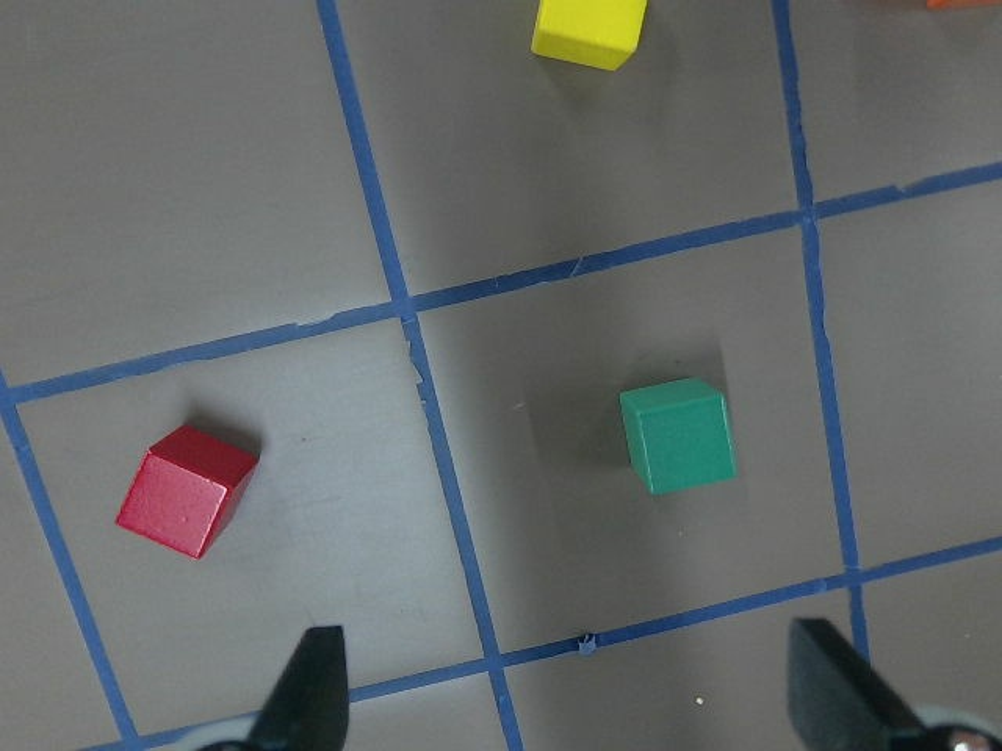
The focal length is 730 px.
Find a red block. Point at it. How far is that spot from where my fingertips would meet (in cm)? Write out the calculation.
Where the fingertips would meet: at (561, 638), depth: about 16.0 cm
Red block: at (190, 484), depth: about 38.7 cm
Forward = object depth - fingertip depth = 38.7 - 16.0 = 22.7 cm
Right of the fingertips: about -18.0 cm
Down from the fingertips: about -0.1 cm
Straight-line distance = sqrt(forward^2 + right^2 + down^2) = sqrt(22.7^2 + (-18.0)^2 + (-0.1)^2) = 29.0 cm
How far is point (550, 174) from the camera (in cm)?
41.1
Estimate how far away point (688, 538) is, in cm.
46.1
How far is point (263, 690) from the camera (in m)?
0.468
